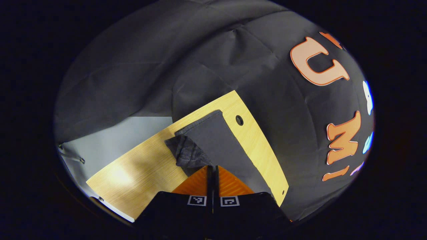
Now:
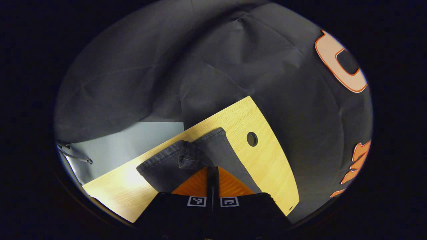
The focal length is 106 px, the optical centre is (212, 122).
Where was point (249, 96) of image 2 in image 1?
[234, 90]
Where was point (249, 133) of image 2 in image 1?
[237, 116]
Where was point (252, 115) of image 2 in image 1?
[237, 104]
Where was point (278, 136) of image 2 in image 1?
[257, 120]
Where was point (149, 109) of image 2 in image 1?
[142, 104]
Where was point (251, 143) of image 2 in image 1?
[239, 123]
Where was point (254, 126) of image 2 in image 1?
[239, 112]
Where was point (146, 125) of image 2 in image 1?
[137, 120]
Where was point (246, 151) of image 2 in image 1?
[237, 128]
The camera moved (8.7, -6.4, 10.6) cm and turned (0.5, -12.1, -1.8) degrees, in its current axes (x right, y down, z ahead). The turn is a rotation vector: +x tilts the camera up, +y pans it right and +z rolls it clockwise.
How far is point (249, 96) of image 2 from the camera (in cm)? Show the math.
Match in image 1: (234, 90)
Lens distortion: too large to triangulate
Depth: about 40.7 cm
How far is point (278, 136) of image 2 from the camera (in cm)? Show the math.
Match in image 1: (257, 120)
Lens distortion: too large to triangulate
Depth: about 39.1 cm
